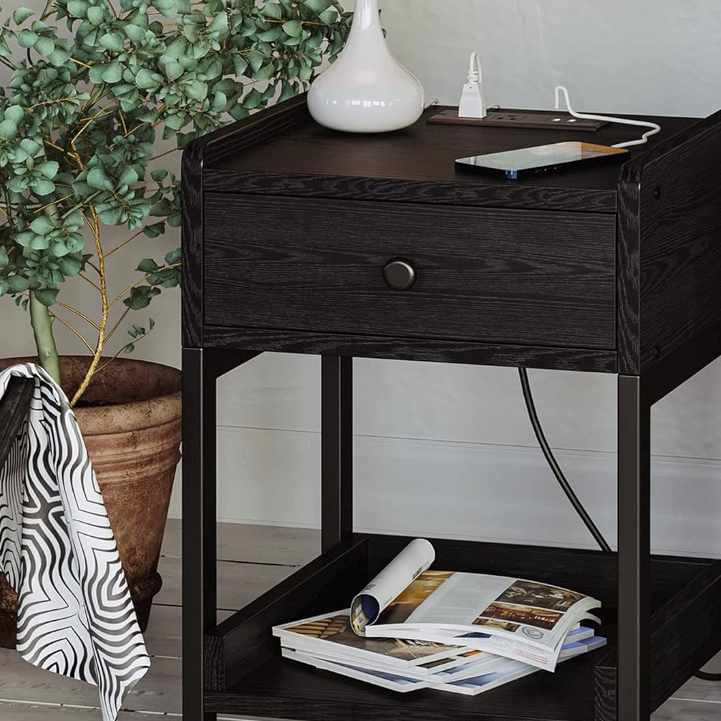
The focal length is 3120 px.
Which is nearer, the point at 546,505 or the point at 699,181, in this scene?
the point at 699,181

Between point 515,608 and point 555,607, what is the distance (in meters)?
0.05

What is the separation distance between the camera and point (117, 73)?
3.68m

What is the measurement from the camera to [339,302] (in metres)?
3.20

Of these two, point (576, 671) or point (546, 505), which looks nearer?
point (576, 671)

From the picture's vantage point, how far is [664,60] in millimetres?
4423

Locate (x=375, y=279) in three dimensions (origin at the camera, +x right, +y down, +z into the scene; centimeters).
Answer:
(2, -8, 318)

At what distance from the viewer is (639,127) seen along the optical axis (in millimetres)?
3618

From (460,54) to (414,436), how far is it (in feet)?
2.01

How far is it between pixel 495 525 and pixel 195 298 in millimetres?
1560

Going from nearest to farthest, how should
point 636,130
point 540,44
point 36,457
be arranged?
point 36,457 < point 636,130 < point 540,44

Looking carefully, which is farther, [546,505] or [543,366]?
[546,505]

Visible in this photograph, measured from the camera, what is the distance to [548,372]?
464 cm

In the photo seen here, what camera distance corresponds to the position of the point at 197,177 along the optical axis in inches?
128

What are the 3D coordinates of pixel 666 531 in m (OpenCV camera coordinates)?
(0.45, 0.25, 4.62)

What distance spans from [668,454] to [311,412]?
1.97 feet

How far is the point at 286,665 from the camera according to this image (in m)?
3.53

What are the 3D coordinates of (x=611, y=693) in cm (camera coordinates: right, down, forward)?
(26, 34, 321)

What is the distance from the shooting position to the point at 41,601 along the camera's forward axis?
3094 millimetres

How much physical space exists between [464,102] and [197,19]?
333mm

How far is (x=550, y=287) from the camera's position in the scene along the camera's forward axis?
3.10 m

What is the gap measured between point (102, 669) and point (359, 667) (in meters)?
0.43

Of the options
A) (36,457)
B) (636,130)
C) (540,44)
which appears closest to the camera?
(36,457)
